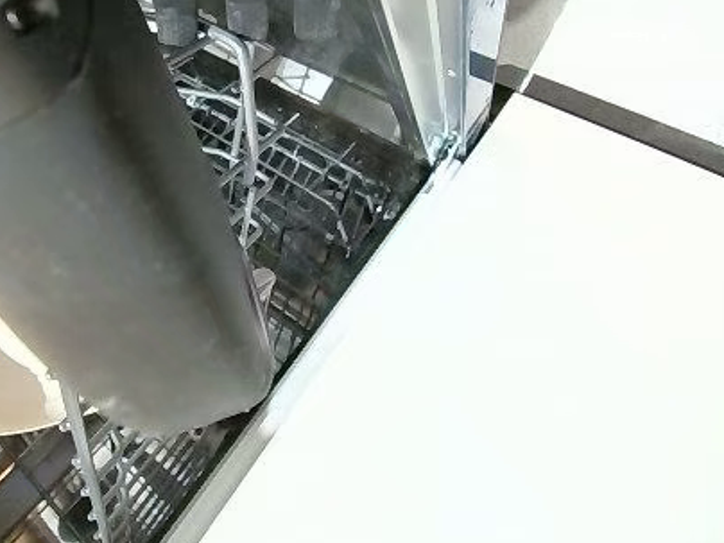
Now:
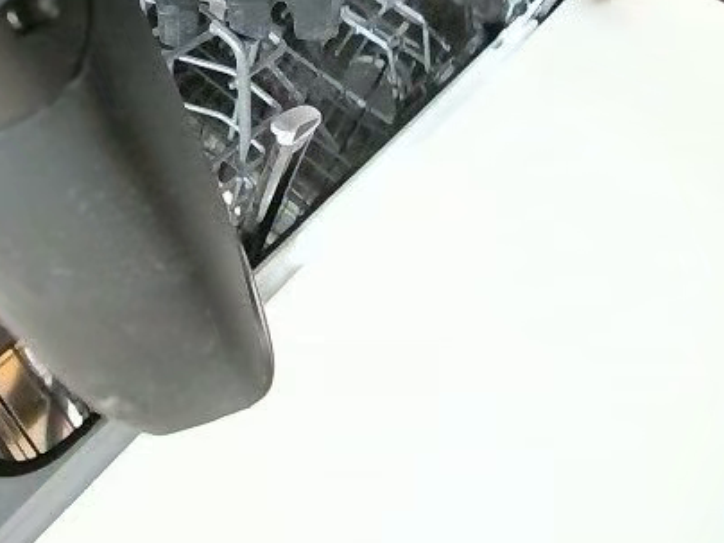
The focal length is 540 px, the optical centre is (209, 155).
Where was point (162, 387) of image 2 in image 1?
on the gripper
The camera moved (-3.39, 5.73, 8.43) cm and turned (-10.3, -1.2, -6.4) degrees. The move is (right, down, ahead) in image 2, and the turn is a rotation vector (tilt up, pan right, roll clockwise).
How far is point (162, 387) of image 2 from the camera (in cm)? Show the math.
Match in image 1: it moves with the camera, so can't triangulate
Depth by eye ≈ 8.4 cm
